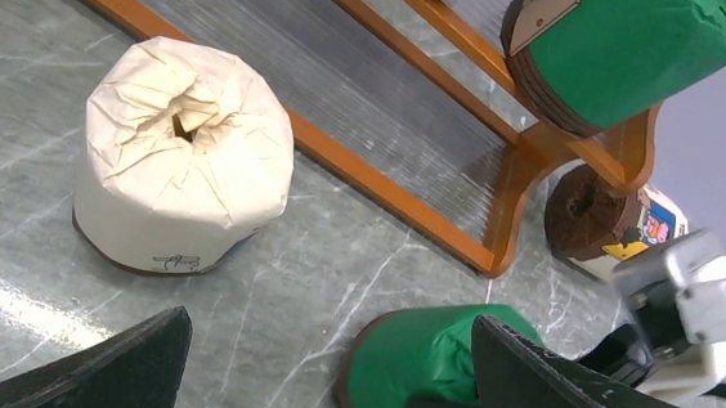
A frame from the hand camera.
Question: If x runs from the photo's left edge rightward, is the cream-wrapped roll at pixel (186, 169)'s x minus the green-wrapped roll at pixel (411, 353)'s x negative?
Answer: Yes.

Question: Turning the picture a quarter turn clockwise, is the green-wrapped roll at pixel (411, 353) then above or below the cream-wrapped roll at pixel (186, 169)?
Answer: Below.

